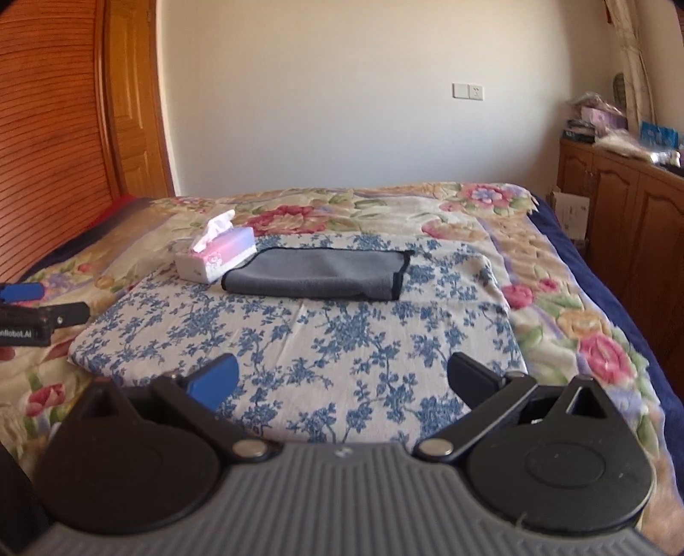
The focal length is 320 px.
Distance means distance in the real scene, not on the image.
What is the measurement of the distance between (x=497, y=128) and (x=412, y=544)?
1865 mm

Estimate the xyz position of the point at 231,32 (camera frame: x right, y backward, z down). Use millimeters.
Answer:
(-680, -1371, -1495)

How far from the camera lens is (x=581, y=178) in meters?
1.221

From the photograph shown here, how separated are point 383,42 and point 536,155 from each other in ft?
3.471

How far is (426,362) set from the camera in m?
0.339

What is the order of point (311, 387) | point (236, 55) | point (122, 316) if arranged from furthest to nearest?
point (236, 55) > point (122, 316) > point (311, 387)

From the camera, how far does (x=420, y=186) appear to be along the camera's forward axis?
100.8 cm

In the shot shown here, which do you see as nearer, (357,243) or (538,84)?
(357,243)

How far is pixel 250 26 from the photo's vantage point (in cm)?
134.8

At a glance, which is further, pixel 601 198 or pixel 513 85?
pixel 513 85

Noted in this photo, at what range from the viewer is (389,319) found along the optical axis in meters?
0.417

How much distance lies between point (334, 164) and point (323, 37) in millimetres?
768

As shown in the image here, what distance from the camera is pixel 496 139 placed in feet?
4.869

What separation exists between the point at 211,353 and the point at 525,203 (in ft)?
3.094

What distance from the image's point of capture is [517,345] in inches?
13.54

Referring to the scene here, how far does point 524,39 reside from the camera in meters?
1.139

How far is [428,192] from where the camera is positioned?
0.980m

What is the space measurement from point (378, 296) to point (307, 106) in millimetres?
1547

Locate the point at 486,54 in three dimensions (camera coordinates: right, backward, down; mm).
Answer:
(761, -1251, -1219)

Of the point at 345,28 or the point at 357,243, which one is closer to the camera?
the point at 357,243

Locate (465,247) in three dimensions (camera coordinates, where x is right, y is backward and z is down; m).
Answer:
(0.244, -0.611, -0.068)

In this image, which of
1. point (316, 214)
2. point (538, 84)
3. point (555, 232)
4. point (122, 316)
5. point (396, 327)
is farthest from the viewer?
point (538, 84)
